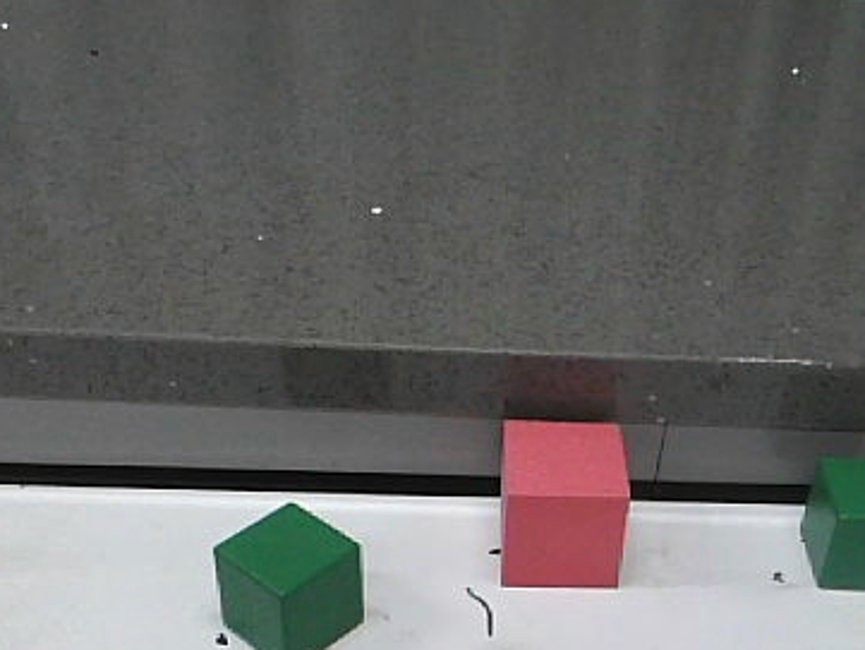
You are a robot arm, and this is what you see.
If a cloth were dragged sideways across the view toward the left, which would be the final one it met, the green cube @ (291, 584) or the pink cube @ (564, 504)? Answer: The green cube.
Quick one: tapping the pink cube @ (564, 504) to move it farther from the green cube @ (291, 584). left or right side, as seen in the image? Answer: Left.
